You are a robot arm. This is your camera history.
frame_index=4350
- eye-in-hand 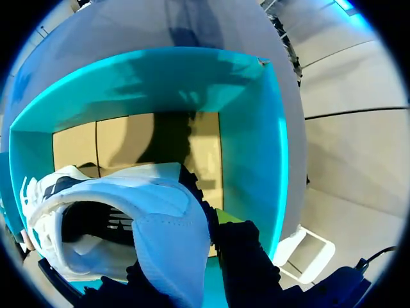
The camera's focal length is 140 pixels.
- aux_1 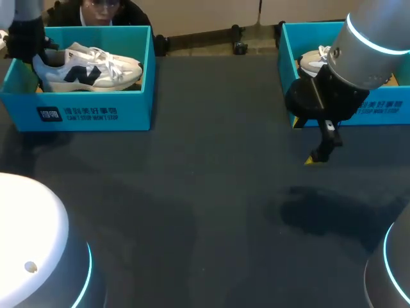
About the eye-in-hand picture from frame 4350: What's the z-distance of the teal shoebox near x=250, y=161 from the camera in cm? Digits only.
13.3

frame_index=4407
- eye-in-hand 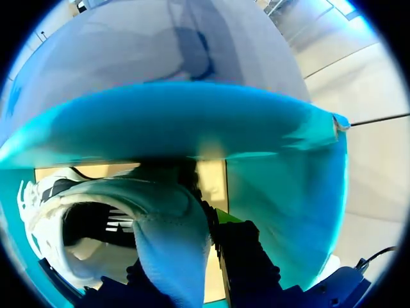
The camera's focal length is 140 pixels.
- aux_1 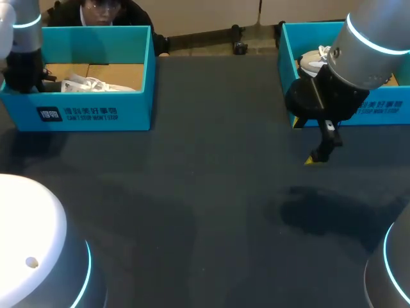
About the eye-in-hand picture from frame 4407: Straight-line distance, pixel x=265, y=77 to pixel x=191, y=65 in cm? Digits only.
13.0

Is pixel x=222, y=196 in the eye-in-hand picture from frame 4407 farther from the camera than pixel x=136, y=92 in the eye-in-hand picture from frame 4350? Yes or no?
yes

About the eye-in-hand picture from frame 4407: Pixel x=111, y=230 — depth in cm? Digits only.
9.2

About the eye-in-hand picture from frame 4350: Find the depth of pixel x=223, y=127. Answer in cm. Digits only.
19.9

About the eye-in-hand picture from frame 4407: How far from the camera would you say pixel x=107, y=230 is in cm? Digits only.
9.1

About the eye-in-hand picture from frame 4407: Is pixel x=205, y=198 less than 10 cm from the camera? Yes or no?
no

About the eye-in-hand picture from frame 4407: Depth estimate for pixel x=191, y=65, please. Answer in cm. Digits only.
16.5

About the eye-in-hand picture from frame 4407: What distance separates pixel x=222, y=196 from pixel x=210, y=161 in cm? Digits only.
4.7

